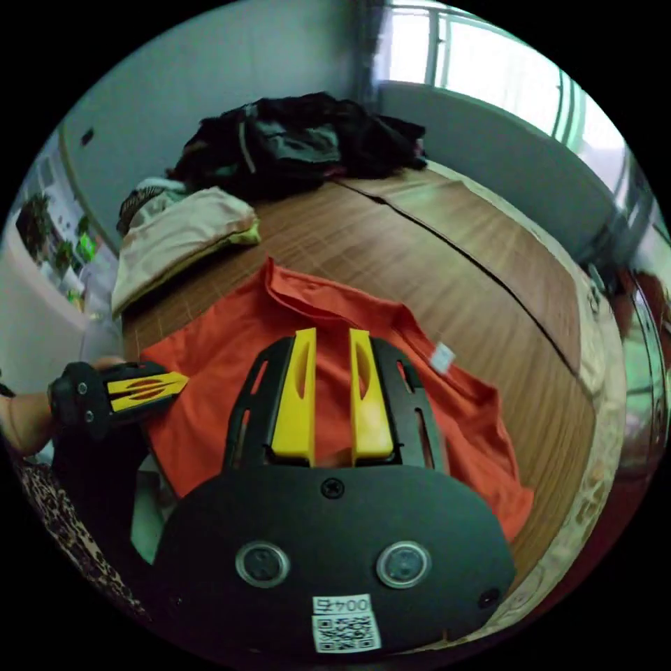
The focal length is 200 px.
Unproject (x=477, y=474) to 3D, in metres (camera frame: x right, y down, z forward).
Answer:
(0.241, 0.226, 0.229)

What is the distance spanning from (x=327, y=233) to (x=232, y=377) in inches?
16.98

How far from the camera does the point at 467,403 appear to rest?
0.951 feet

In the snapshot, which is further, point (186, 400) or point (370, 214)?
point (370, 214)

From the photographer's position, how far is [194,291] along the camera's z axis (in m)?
0.396

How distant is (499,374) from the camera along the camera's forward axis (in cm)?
32.7

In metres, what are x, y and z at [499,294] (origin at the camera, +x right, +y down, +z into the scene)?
(0.457, -0.126, 0.421)

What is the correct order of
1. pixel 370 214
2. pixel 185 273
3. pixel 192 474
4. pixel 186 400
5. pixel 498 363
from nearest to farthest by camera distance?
1. pixel 192 474
2. pixel 186 400
3. pixel 498 363
4. pixel 185 273
5. pixel 370 214

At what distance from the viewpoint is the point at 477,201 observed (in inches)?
27.78

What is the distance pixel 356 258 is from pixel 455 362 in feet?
1.052

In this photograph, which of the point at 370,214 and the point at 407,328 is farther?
the point at 370,214

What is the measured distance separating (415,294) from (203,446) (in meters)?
0.499

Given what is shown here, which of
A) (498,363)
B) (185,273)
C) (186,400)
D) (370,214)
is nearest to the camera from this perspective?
(186,400)

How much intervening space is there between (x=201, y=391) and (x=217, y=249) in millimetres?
348

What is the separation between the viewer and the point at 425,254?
467mm

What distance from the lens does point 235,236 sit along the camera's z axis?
16.58 inches

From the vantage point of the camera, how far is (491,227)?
588 mm

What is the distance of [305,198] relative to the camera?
590 mm

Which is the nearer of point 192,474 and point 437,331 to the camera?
point 192,474

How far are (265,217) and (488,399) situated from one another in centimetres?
75.4

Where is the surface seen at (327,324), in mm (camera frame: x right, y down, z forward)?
(-13, -27, 341)

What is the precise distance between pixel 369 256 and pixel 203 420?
0.490 meters

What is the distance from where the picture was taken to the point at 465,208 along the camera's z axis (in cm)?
63.3
